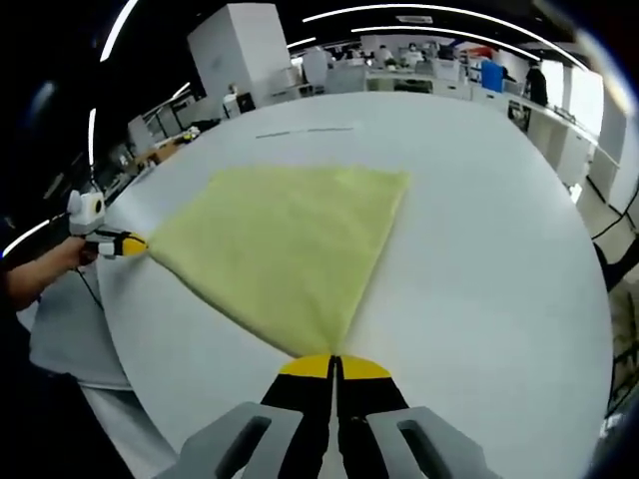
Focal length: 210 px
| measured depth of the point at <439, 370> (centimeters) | 10.7 |
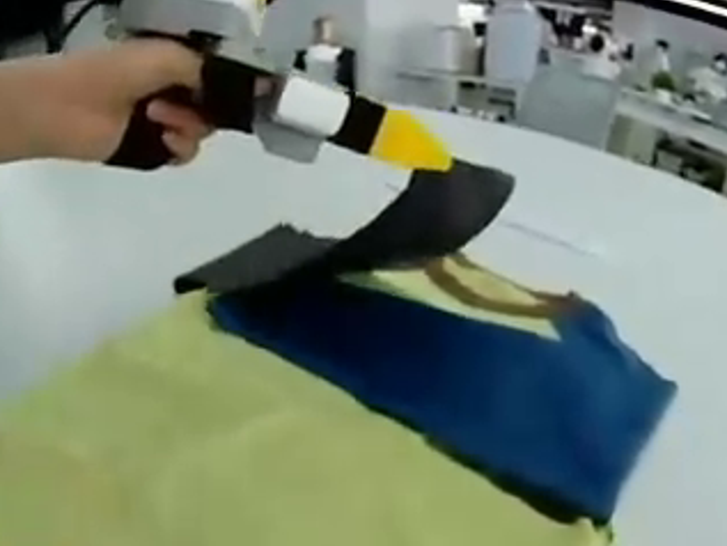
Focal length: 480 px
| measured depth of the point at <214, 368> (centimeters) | 29.9 |
